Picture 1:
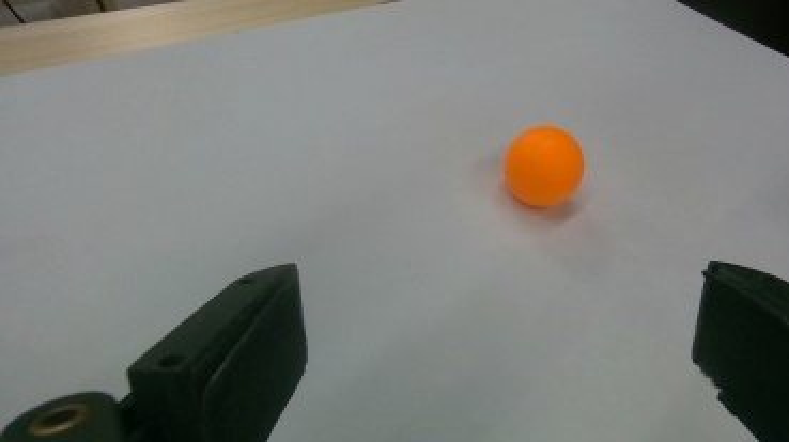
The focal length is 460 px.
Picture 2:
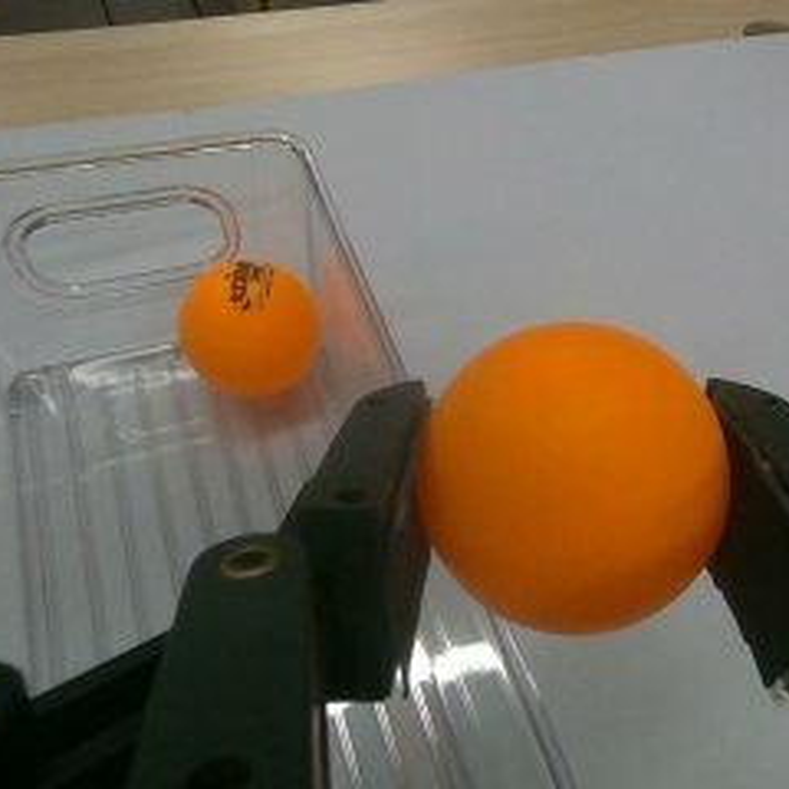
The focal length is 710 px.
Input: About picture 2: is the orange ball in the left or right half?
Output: left
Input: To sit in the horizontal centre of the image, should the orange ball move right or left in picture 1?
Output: left
